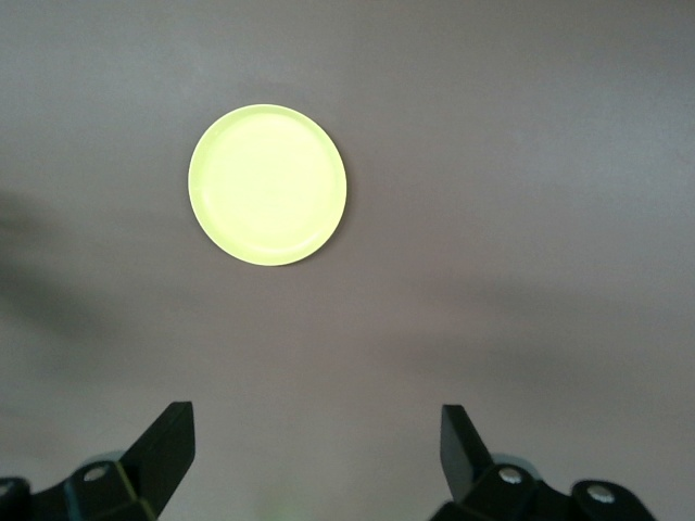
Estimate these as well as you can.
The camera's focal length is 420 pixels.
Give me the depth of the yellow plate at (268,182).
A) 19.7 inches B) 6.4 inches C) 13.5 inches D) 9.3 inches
A
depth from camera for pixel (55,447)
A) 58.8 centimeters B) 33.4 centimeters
A
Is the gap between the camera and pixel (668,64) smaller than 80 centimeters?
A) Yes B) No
A
